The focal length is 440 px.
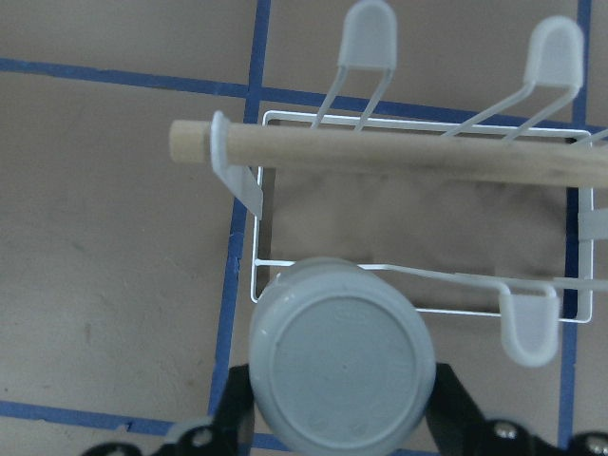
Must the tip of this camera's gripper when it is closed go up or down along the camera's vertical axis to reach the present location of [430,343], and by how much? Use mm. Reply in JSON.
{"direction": "up", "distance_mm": 20}

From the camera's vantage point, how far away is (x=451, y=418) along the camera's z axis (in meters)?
0.124

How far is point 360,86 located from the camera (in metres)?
0.315

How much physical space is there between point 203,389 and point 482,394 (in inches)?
7.39

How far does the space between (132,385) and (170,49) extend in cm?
23.6

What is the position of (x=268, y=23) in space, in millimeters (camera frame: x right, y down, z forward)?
(-27, -148, 319)

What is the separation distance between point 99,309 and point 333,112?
0.695 ft

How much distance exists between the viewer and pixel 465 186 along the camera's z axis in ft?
1.009

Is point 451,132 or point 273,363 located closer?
point 273,363

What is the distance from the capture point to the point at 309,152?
0.136 meters

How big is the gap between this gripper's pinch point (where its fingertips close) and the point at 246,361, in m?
0.152

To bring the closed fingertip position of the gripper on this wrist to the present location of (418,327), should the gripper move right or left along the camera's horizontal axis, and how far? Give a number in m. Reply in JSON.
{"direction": "right", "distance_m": 0.024}

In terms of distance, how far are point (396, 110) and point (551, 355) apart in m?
0.209

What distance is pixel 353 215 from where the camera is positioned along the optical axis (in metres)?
0.305

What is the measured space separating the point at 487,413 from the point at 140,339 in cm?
24.0

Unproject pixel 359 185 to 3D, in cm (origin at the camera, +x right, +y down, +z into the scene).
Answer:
(3.7, -2.9, 30.8)

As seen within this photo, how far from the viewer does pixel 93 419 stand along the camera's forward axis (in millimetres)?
296

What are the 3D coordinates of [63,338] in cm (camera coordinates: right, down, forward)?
(-16.5, 7.5, 30.0)

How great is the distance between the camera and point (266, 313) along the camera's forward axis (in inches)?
5.61

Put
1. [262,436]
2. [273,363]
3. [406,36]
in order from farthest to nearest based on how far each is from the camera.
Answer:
[406,36] → [262,436] → [273,363]

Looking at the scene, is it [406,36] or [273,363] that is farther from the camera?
[406,36]

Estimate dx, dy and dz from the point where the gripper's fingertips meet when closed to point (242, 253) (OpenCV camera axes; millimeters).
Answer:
(-55, -40, 144)

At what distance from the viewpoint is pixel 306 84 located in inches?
12.40

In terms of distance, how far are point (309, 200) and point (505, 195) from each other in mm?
136

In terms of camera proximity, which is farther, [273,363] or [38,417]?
[38,417]

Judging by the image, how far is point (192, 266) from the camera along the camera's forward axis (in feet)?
0.996

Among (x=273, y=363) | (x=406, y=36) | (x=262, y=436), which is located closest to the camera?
(x=273, y=363)
